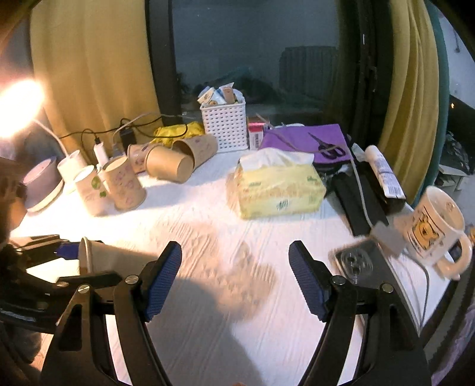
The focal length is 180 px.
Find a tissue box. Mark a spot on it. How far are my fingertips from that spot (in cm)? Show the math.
Where the fingertips would meet: pixel (236, 245), depth ≈ 12.9 cm
Tissue box: pixel (274, 191), depth ≈ 23.1 cm
Ahead = object depth - fingertip depth = 23.1 - 12.9 = 10.2 cm
Right of the fingertips ≈ 5.0 cm
Down from the fingertips ≈ -4.1 cm
Straight-line distance = √(ahead² + right² + down²) = √(10.2² + 5.0² + (-4.1)²) = 12.1 cm
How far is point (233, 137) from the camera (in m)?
0.41
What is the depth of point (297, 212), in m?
0.25
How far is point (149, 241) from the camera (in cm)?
23.7
